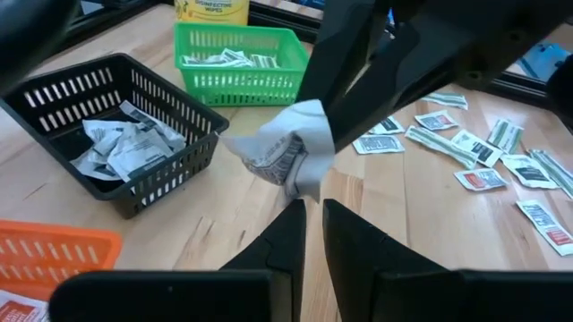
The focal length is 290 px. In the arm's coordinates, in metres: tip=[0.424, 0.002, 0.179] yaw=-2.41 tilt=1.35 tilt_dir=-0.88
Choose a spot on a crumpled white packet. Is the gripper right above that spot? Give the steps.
Crumpled white packet: at (291, 147)
Spot straight below the gripper: (315, 214)
Error right in the image ~ -0.015 m
Error up in the image ~ -0.006 m (as if seen from straight overhead; perspective puts the point's pixel above the landing spot)
Image right, in the arm's axes = (cos(yaw), sin(yaw)) = (cos(-2.41), sin(-2.41)) = (-0.744, -0.668)
Image up, in the arm's axes = (-sin(yaw), cos(yaw)) = (0.668, -0.744)
Move = error right * image right + error up * image up = -0.015 * (-0.744, -0.668) + (-0.006) * (0.668, -0.744) = (0.007, 0.014) m
Goal = tip + move = (0.424, 0.002) + (0.007, 0.014) = (0.431, 0.016) m
Length of the move = sqrt(0.007**2 + 0.014**2) = 0.016 m
Lined up (within 0.02 m)? 0.016 < 0.02, so yes
